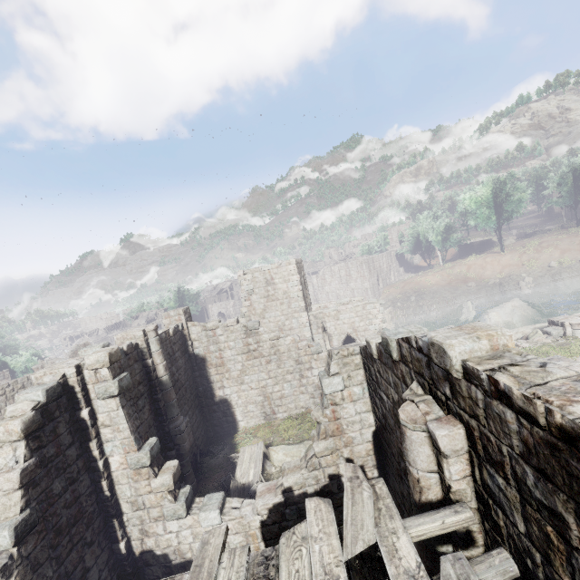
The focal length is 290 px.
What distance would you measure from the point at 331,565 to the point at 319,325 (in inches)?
816

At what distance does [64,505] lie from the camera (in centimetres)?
765

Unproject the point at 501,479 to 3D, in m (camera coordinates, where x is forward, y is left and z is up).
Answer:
(3.12, -2.27, -2.04)

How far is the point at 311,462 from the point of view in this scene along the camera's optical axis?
927 centimetres

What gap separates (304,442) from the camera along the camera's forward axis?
14.9 meters

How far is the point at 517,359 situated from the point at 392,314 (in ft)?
145

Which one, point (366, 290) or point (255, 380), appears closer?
point (255, 380)

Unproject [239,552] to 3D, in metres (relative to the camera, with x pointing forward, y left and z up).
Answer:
(3.75, 0.65, -3.40)

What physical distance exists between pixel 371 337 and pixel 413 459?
3.40 meters

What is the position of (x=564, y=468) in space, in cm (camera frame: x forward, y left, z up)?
(226, -214, -140)

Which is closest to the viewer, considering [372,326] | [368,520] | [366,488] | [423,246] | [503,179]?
[368,520]

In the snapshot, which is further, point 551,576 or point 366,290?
point 366,290

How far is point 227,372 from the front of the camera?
18344 mm

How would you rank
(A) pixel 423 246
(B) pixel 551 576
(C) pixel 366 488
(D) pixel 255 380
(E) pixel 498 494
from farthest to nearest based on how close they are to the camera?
(A) pixel 423 246
(D) pixel 255 380
(C) pixel 366 488
(E) pixel 498 494
(B) pixel 551 576

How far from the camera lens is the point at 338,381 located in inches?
354

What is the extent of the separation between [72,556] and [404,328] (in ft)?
33.6

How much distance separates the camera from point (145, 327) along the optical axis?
13250mm

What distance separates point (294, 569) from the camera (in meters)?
3.32

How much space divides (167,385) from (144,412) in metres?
1.53

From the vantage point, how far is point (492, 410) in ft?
9.89

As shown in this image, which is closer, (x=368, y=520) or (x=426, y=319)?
(x=368, y=520)

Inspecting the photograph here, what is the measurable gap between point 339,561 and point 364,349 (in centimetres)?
546

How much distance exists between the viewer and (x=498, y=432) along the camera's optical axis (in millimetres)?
2986
